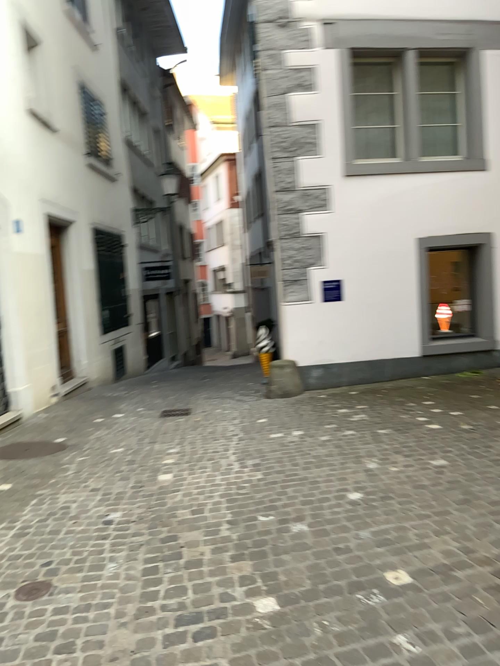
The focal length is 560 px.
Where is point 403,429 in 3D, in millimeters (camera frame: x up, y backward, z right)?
(-875, -4699, 1306)

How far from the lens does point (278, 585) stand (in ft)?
8.03

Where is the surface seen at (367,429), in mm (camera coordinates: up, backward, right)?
(-903, -4848, 1030)

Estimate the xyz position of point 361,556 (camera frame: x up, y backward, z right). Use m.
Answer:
(-1.08, -2.61, 0.53)

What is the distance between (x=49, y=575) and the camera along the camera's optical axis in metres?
2.74

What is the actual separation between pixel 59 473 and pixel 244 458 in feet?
4.80

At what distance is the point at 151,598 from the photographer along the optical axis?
2.46m

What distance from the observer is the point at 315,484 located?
365 centimetres

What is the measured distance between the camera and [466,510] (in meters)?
3.01

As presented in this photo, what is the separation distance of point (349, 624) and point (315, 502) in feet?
4.00

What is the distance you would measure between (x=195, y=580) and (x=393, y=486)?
1.44 m

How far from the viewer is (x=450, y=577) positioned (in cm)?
236

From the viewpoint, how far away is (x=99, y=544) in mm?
3057

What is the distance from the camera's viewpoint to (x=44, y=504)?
3.73 meters

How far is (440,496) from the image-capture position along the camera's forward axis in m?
3.21
